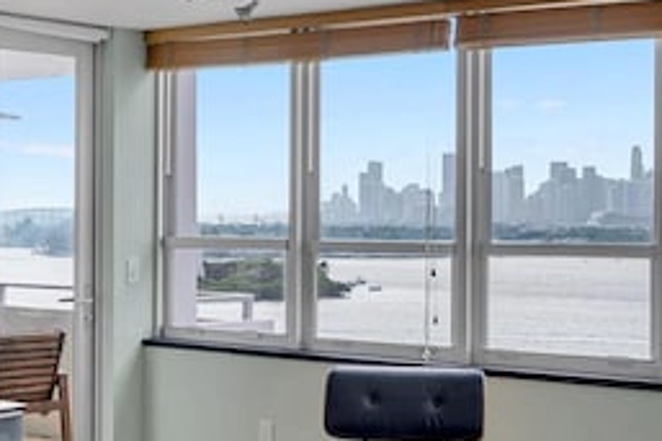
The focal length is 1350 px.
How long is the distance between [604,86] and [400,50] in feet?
3.23

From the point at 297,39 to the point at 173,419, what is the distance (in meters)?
2.03

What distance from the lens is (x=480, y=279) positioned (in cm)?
608

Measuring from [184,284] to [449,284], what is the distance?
163cm

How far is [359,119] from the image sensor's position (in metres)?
6.52

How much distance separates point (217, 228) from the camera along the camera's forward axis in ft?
23.0

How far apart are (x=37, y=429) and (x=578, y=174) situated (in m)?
3.11

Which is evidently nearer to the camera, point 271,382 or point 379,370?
point 379,370

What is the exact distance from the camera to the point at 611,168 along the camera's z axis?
18.9ft

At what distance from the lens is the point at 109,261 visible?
6855 millimetres

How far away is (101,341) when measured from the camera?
6.88m

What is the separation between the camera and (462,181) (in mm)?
6140

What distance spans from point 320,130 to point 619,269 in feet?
5.60

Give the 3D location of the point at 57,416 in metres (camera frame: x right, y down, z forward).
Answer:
(-1.40, 1.00, 6.90)

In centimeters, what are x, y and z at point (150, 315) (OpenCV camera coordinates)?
(-95, 50, 710)

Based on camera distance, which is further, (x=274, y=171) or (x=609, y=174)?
(x=274, y=171)

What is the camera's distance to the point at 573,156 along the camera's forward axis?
5841mm

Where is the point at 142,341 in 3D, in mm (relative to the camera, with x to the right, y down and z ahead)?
(-981, 631, 7026)

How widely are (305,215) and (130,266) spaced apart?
0.98 meters

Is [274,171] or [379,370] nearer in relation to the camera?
[379,370]

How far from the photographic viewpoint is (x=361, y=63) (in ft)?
21.3
